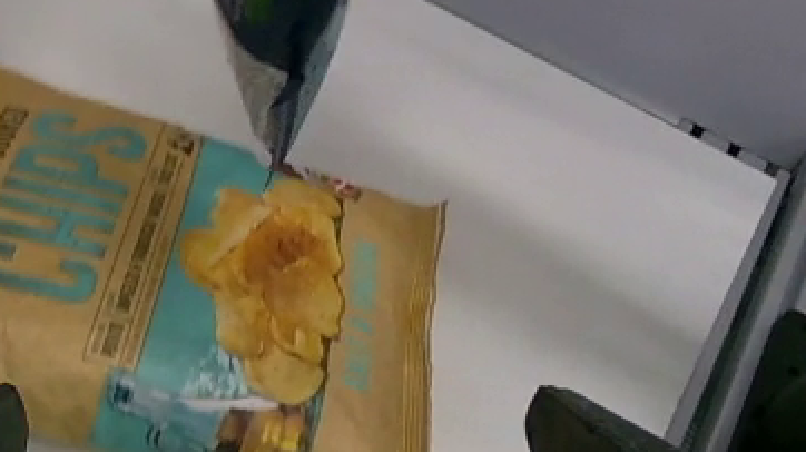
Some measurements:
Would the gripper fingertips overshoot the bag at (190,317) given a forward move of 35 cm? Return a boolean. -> True
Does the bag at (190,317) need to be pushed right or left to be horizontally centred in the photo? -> right
